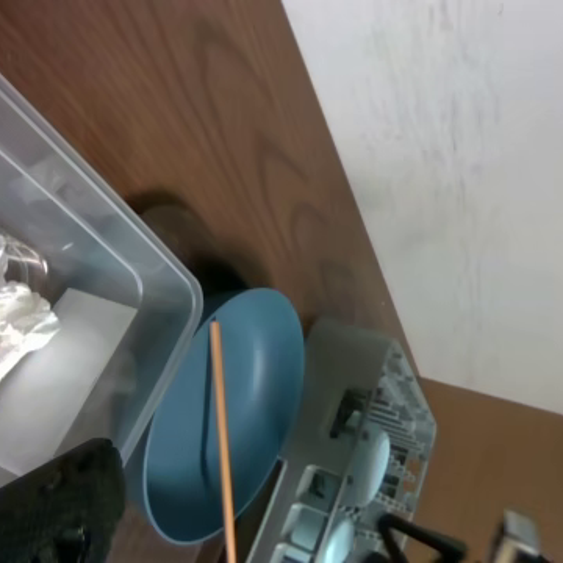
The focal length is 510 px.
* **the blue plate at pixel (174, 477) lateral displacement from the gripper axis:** left by 0.15m
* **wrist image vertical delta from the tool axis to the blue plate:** down by 0.25m
